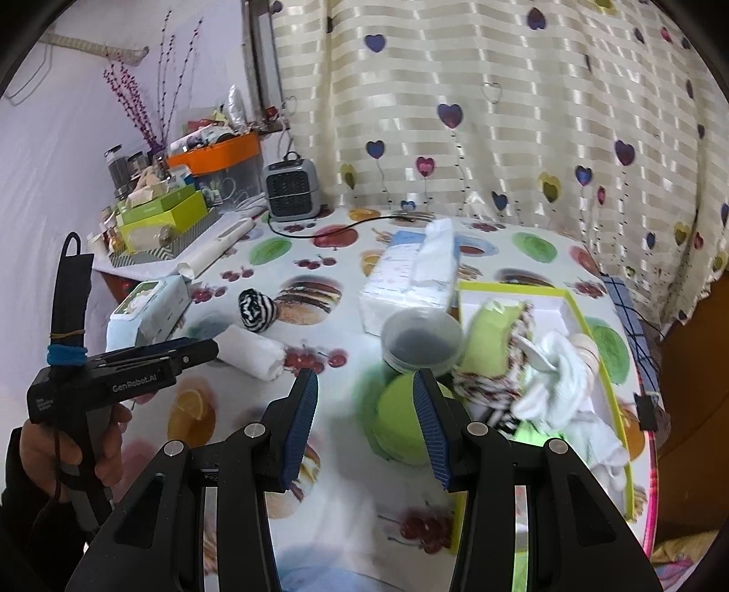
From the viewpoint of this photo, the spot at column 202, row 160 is 0.612 meters away.
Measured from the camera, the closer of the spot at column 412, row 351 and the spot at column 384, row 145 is the spot at column 412, row 351.
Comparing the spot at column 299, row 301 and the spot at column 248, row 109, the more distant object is the spot at column 248, row 109.
